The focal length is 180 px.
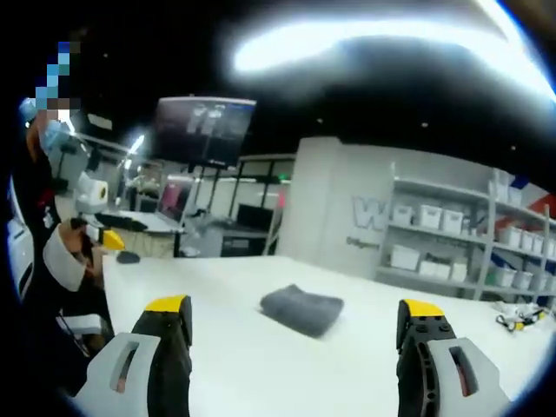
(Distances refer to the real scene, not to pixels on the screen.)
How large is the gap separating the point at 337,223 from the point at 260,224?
137.8 cm

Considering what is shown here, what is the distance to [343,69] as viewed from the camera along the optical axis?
1582 mm

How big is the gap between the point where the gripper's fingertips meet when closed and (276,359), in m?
0.263

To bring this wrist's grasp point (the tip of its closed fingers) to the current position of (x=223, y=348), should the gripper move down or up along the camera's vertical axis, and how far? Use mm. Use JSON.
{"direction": "down", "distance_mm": 194}

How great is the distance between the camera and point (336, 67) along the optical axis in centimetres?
158.8

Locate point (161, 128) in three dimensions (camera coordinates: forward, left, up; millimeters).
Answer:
(688, 646, 446)

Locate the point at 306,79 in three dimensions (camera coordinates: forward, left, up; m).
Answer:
(1.931, -0.226, 1.798)

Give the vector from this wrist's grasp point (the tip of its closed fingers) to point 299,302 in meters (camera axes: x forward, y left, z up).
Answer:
(0.327, -0.016, -0.175)

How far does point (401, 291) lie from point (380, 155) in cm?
243.9

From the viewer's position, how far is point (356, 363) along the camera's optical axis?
275 mm

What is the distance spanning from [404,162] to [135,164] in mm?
6263

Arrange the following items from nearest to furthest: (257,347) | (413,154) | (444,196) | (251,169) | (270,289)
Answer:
1. (257,347)
2. (270,289)
3. (444,196)
4. (413,154)
5. (251,169)

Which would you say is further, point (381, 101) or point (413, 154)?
point (413, 154)

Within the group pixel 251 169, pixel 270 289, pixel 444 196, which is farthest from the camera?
pixel 251 169

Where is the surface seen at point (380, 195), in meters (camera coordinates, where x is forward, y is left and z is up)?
(2.567, -1.403, 0.312)

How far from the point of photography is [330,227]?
2.883 m

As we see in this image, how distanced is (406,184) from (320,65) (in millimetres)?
1827

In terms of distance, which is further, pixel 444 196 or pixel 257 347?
pixel 444 196

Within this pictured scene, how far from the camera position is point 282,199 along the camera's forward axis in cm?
298.7

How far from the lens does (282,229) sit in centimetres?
307.5

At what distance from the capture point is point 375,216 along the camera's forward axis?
2.563 meters

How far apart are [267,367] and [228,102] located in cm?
94.6

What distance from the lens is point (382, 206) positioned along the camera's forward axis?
253.5 centimetres

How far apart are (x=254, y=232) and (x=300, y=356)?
257.4 centimetres

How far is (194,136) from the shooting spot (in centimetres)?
69.9

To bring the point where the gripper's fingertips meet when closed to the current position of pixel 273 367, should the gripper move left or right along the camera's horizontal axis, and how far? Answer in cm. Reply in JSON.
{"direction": "left", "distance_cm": 4.0}

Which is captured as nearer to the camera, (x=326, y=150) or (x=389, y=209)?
(x=389, y=209)
